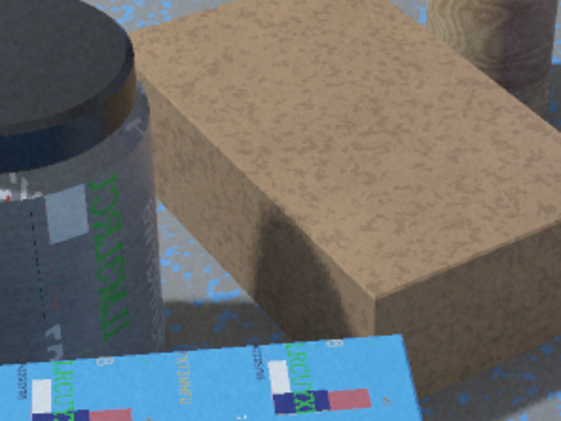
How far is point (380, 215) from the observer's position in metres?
0.517

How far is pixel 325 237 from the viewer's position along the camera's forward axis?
0.508 m

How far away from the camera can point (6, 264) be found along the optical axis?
45.5cm

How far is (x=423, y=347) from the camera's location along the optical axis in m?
0.511

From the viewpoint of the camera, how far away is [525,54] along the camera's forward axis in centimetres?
61.6

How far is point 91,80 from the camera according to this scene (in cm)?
45.0

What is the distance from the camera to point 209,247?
1.902 feet
